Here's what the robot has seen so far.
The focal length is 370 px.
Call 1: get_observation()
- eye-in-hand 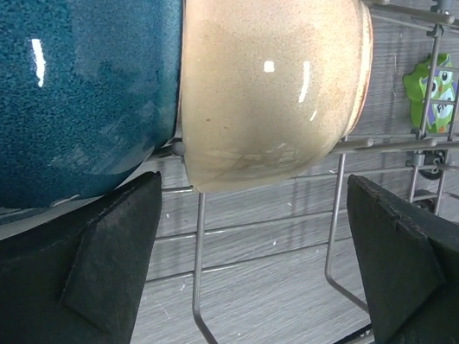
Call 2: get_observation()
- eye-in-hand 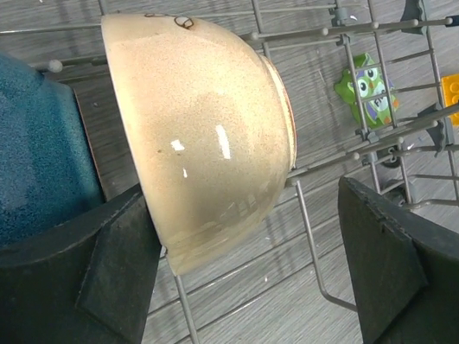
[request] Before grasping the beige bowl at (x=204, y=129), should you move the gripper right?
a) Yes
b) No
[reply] b
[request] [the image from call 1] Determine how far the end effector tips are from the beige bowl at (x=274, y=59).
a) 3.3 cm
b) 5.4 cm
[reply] b
